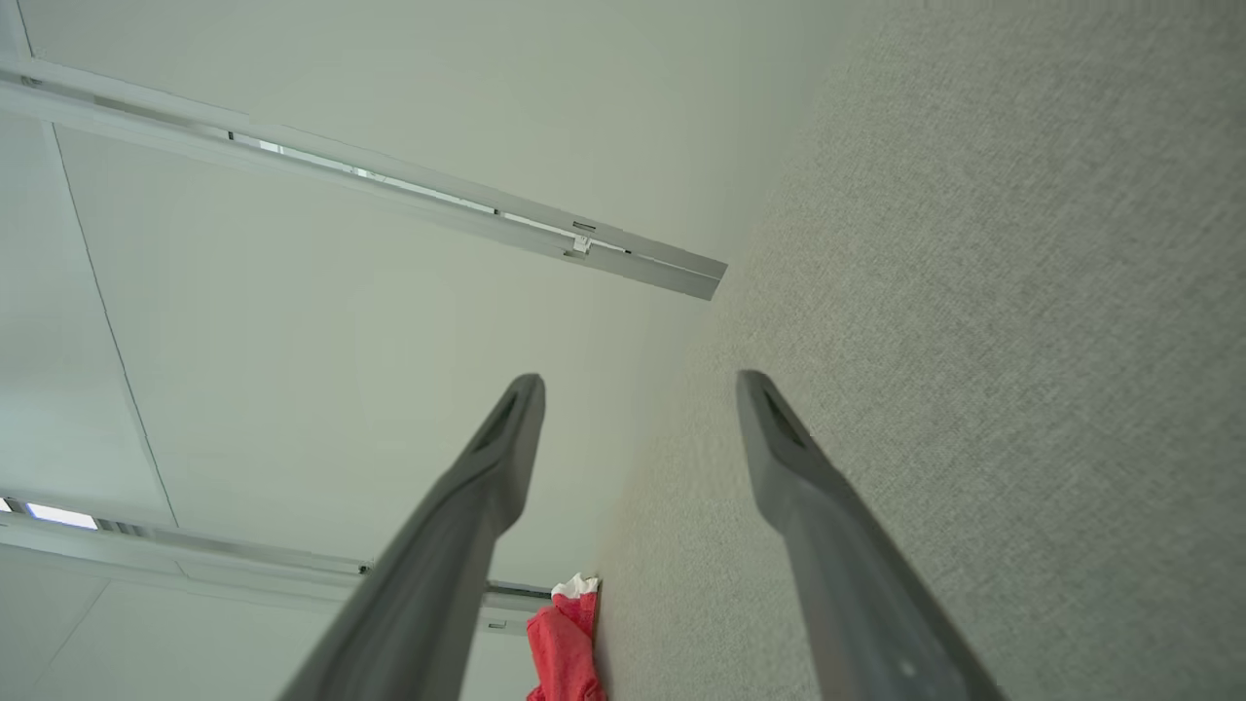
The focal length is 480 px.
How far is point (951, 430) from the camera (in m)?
0.177
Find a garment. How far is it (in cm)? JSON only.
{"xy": [566, 643], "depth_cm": 49.6}
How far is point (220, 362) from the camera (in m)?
0.887
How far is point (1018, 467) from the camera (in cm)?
15.2
